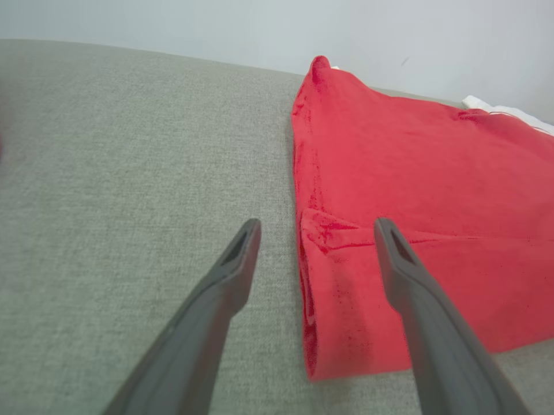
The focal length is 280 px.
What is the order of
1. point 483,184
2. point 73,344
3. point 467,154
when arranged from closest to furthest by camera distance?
point 73,344 → point 483,184 → point 467,154

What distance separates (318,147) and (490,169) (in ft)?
0.528

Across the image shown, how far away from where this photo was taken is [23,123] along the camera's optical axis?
0.194 m

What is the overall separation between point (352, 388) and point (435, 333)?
71 mm

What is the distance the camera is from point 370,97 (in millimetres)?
270

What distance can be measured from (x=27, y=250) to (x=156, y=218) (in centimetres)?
5.5

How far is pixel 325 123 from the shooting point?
231mm

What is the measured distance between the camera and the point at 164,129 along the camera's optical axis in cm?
20.4

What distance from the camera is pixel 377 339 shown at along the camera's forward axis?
4.48 inches

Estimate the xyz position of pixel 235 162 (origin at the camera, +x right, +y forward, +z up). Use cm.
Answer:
(-2.6, 18.7, 2.9)

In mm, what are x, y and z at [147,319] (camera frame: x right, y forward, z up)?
(-53, 119, -46)

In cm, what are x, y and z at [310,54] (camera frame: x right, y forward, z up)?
(5.9, 48.2, 26.5)

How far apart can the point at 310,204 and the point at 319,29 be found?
41.6cm

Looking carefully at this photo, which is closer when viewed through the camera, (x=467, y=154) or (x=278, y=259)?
(x=278, y=259)

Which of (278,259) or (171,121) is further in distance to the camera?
(171,121)

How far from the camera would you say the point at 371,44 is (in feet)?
1.551

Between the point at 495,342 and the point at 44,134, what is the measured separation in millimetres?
287

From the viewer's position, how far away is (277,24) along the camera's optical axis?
1.483 ft

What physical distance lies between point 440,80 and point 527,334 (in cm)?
53.9

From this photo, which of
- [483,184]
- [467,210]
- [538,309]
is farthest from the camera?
[483,184]

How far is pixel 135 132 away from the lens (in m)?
0.198

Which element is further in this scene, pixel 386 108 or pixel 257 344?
pixel 386 108

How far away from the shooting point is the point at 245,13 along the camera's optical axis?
0.442 metres
